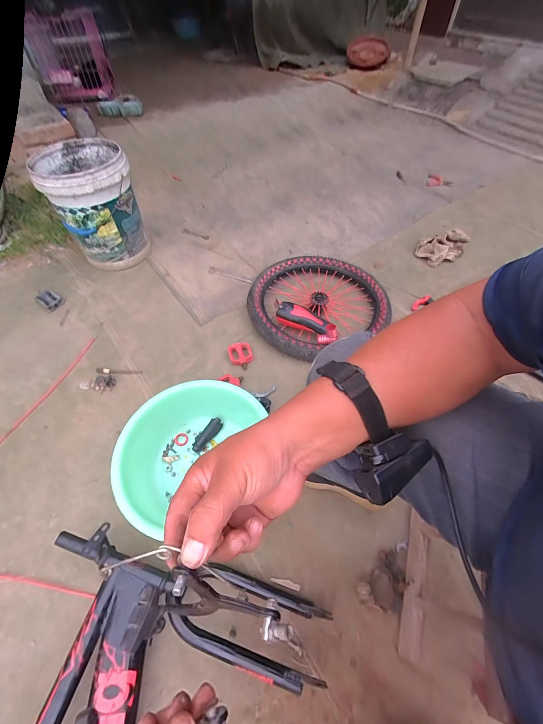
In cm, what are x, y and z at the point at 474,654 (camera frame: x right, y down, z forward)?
(36.7, 52.8, 55.3)

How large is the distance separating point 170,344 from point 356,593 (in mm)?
837

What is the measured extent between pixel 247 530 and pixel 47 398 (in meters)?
0.898

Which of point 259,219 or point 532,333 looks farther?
point 259,219

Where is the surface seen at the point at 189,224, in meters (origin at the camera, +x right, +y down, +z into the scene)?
(-0.398, -0.666, 1.485)

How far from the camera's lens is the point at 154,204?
63.62 inches

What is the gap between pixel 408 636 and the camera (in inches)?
22.60

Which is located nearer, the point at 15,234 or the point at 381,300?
the point at 381,300

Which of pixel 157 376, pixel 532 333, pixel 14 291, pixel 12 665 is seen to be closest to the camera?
pixel 532 333

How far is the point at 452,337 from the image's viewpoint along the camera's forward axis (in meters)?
0.255

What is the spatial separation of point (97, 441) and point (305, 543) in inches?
22.95

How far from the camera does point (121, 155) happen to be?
1.033 meters

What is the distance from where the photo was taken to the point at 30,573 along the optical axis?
638 mm

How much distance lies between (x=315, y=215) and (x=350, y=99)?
4.365 feet

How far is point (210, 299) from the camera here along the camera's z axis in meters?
1.156

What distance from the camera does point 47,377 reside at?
92.4 centimetres

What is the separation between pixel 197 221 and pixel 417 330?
1.477m

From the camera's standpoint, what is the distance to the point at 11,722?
0.526m

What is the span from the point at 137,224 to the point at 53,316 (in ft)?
1.509

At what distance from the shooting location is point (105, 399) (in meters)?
0.888

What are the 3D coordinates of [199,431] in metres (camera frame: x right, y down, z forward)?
(-0.197, 0.190, 0.834)

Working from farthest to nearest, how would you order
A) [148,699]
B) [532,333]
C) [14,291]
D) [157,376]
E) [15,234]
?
1. [15,234]
2. [14,291]
3. [157,376]
4. [148,699]
5. [532,333]

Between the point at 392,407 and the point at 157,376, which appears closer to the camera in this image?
the point at 392,407
